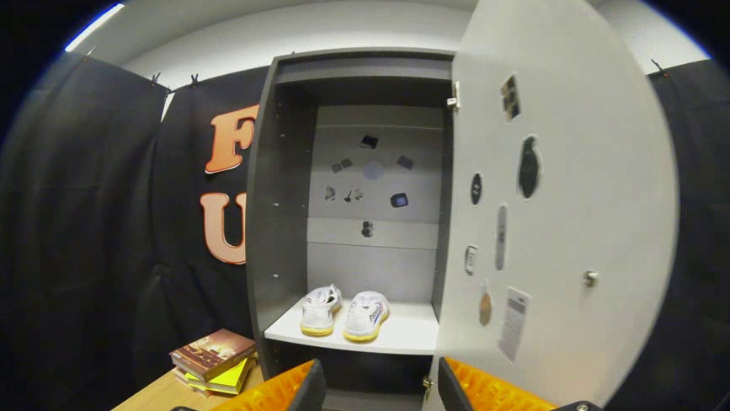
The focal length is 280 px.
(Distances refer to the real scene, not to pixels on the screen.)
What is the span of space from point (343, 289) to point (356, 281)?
0.04 metres

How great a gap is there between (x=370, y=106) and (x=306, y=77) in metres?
0.26

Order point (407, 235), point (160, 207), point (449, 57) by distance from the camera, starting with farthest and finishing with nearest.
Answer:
point (160, 207) → point (407, 235) → point (449, 57)

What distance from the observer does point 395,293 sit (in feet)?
2.27

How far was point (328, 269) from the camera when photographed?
0.72 m

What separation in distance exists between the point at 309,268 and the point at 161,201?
0.82 meters

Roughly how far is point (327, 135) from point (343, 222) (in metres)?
0.29

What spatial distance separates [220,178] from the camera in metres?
0.99

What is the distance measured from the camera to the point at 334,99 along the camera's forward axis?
69.0 centimetres

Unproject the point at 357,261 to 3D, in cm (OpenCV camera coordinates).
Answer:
(-2.1, 16.7, 70.8)

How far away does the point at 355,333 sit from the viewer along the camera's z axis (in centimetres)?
43.9

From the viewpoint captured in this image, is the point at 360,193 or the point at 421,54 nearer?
the point at 421,54

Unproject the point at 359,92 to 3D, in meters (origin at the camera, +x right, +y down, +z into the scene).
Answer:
(-0.019, -0.319, 0.624)

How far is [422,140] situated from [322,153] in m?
0.27

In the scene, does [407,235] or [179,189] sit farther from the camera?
[179,189]

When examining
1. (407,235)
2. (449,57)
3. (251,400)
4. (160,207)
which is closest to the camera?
(251,400)

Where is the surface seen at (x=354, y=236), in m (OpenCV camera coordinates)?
(-0.029, 0.091, 0.714)

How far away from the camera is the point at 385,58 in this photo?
1.648 feet

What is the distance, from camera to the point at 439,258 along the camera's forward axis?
0.64 meters

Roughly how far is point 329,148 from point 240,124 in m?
0.52

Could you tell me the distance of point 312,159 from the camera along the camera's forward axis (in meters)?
0.75

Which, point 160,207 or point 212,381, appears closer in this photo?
point 212,381

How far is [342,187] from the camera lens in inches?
28.92
